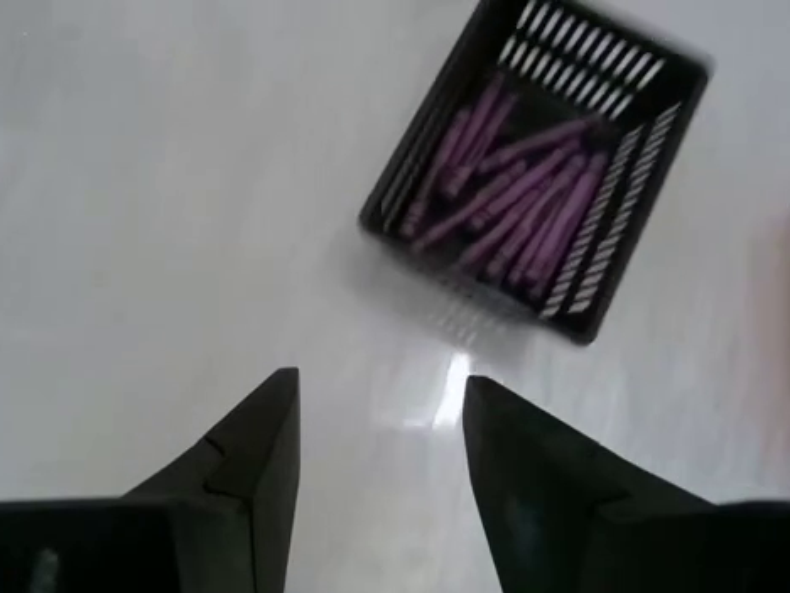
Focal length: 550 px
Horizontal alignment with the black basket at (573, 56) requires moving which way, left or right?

right

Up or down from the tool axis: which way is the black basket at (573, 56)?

up

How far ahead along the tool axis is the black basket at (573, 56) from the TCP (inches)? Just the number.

8.5

